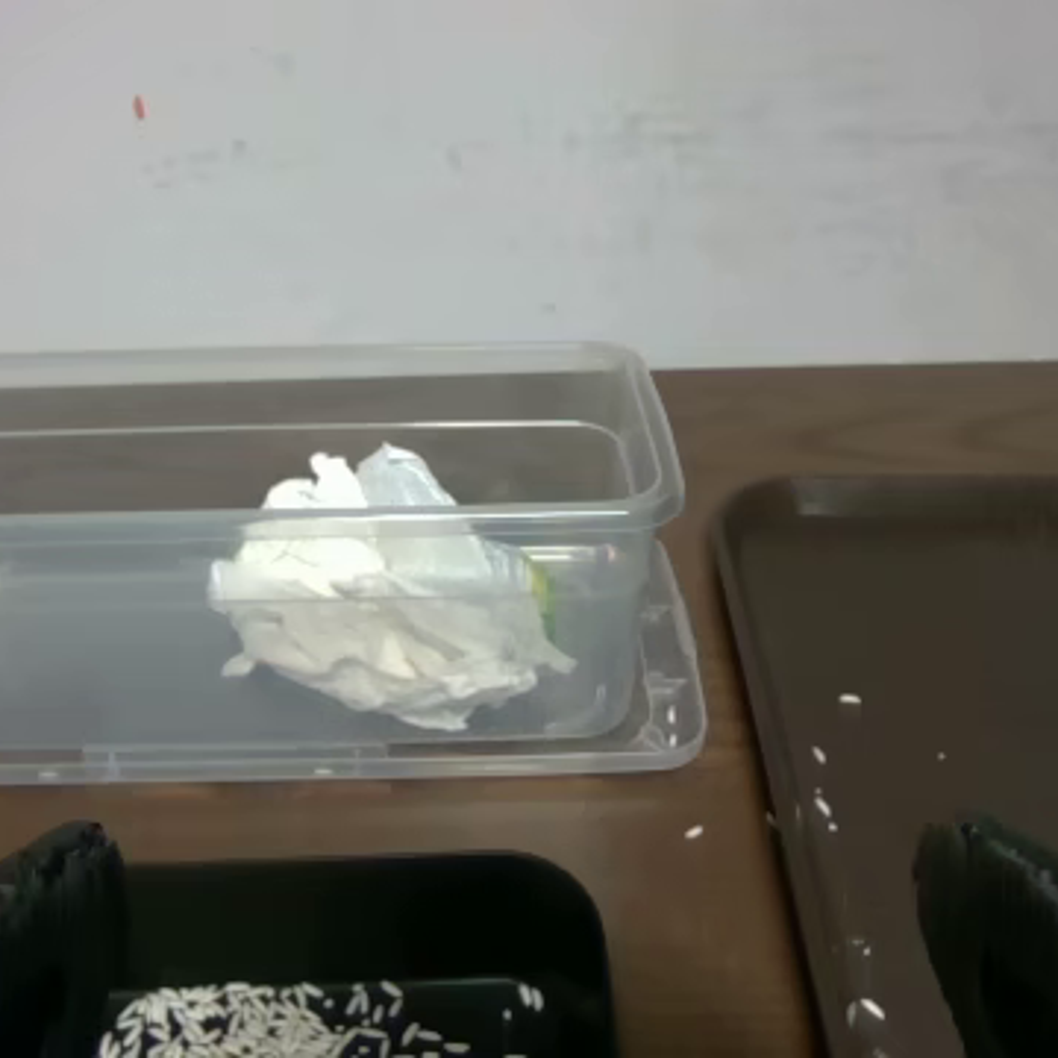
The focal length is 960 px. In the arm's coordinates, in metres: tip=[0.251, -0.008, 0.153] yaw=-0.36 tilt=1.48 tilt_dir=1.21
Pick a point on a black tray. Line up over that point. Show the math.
Black tray: at (471, 924)
Spot straight below the gripper: below the picture
Error right in the picture ≈ -0.010 m
Error up in the picture ≈ 0.095 m
Picture right, in the arm's axes = (cos(yaw), sin(yaw)) = (cos(-0.36), sin(-0.36)) = (0.936, -0.352)
Picture up, in the arm's axes = (-sin(yaw), cos(yaw)) = (0.352, 0.936)
Move = error right * picture right + error up * picture up = -0.010 * (0.936, -0.352) + 0.095 * (0.352, 0.936) = (0.024, 0.092) m
Goal = tip + move = (0.251, -0.008) + (0.024, 0.092) = (0.275, 0.084) m
Length of the move = sqrt(0.024^2 + 0.092^2) = 0.095 m
Lined up before the move (within 0.02 m)? 0.095 >= 0.02, so no
